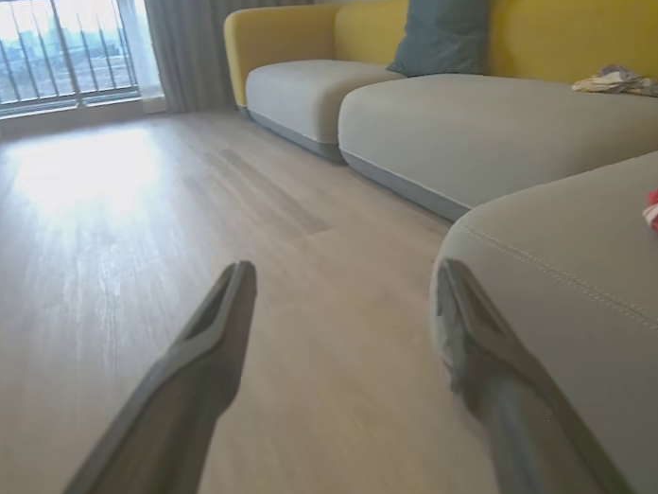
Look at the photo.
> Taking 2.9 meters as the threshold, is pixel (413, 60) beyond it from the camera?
No
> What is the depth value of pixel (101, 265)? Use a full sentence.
Pixel (101, 265) appears at a camera distance of 1.3 meters.
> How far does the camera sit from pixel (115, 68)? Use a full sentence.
In camera coordinates, pixel (115, 68) has a depth of 3.2 meters.
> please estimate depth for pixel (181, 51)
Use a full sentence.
Pixel (181, 51) appears at a camera distance of 3.2 meters.
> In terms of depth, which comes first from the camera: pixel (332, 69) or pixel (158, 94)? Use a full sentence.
Comparing how far pixel (332, 69) and pixel (158, 94) are from the camera, the nearer is pixel (332, 69).
